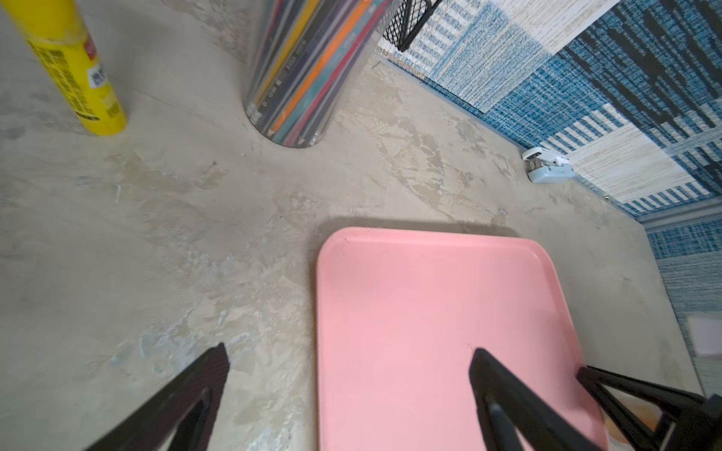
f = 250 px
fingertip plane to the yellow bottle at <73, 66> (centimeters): 8.6
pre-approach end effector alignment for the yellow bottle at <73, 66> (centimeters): 14.1 left and 9.5 up
